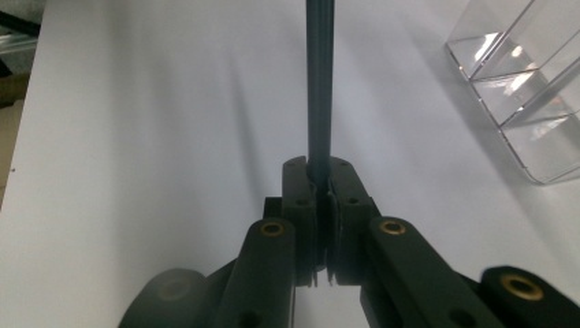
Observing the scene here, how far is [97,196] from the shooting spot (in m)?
0.175

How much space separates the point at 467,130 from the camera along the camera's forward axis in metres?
0.196

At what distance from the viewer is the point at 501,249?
0.161m

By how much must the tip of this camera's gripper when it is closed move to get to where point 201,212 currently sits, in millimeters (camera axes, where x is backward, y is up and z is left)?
(-58, -20, 59)

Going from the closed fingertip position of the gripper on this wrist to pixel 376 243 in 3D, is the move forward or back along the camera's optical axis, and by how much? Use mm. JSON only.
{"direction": "back", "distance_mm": 46}

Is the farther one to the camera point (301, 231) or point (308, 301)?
point (308, 301)

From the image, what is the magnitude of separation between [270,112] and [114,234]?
0.119 meters

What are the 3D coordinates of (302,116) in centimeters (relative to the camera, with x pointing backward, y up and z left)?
(-20.0, 3.2, -1.0)

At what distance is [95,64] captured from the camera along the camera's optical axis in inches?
8.70

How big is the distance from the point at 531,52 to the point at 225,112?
183 millimetres

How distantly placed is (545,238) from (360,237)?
0.508ft

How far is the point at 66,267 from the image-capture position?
0.515 ft

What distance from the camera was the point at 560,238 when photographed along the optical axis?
0.164 m

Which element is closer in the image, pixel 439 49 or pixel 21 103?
pixel 439 49

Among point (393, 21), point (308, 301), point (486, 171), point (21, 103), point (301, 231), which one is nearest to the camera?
point (301, 231)

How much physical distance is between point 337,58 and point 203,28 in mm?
111

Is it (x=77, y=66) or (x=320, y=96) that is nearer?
(x=320, y=96)

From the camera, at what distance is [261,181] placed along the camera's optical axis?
0.179 m

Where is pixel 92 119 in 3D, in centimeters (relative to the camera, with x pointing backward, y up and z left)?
(-19.9, 3.0, 13.3)

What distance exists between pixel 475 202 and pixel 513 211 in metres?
0.022

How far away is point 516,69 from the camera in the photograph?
0.172 m

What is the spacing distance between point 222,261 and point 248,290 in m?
0.114

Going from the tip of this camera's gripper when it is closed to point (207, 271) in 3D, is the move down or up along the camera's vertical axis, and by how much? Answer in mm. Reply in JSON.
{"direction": "down", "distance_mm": 48}

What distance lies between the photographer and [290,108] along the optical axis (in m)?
0.203

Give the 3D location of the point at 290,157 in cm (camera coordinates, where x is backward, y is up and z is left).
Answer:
(-18.6, 0.4, -0.1)

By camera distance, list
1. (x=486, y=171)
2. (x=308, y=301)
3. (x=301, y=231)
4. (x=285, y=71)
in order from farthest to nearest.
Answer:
(x=285, y=71) → (x=486, y=171) → (x=308, y=301) → (x=301, y=231)

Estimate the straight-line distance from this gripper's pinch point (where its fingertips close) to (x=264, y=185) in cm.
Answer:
7.0
